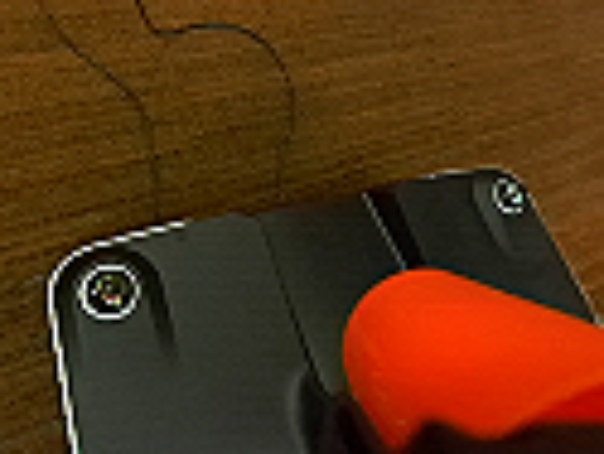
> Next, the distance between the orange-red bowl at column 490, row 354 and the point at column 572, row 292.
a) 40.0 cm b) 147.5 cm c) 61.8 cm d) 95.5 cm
c)
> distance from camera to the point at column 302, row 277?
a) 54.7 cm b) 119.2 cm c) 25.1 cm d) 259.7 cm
a)
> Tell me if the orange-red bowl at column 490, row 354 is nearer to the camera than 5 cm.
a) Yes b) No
b)
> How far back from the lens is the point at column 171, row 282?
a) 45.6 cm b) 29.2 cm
a)
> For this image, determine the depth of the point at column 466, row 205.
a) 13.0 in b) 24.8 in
b)
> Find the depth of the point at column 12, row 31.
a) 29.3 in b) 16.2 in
a)
